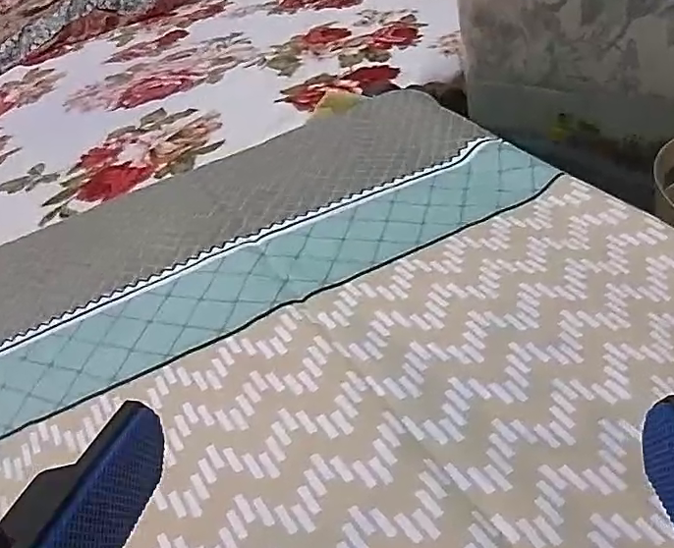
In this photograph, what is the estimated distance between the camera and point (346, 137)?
1.830ft

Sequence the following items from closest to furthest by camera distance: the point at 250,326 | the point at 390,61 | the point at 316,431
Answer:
1. the point at 316,431
2. the point at 250,326
3. the point at 390,61

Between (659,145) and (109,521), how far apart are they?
65.3 cm

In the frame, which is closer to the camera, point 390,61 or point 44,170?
point 44,170

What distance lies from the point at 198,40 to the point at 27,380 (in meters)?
0.952

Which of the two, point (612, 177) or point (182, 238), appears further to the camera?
point (612, 177)

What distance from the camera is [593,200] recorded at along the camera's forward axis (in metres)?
0.415

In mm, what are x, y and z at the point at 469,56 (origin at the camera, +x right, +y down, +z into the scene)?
(160, -269, 698)

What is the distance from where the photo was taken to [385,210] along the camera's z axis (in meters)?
0.455

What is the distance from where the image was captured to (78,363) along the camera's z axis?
35.6cm

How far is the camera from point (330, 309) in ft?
1.212

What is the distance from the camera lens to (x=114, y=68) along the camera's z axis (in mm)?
1090

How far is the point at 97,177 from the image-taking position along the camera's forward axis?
0.703m

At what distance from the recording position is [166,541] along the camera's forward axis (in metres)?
0.253

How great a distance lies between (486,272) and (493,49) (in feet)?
1.302

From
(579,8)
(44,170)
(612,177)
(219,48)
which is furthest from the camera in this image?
(219,48)

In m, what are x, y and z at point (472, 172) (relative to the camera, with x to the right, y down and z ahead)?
(0.111, -0.084, 0.486)

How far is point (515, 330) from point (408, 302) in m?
0.069

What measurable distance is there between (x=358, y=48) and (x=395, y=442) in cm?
77.8

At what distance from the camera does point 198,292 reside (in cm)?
40.0

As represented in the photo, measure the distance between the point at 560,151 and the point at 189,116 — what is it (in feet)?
1.655

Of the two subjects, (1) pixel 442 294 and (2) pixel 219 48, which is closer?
(1) pixel 442 294

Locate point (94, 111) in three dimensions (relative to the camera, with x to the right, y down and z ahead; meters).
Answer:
(-0.407, -0.262, 0.919)
